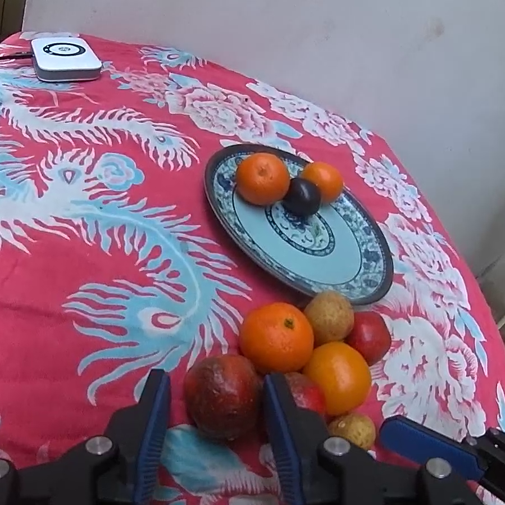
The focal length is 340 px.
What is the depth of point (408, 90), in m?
0.400
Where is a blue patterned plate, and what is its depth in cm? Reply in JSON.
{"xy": [341, 273], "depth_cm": 21.5}
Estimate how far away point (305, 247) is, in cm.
21.5
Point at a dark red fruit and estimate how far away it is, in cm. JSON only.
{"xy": [222, 403], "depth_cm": 11.8}
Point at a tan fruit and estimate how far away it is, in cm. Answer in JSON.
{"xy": [328, 310], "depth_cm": 15.4}
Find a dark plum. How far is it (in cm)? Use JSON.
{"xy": [301, 197], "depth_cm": 22.0}
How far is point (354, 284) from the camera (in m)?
0.210
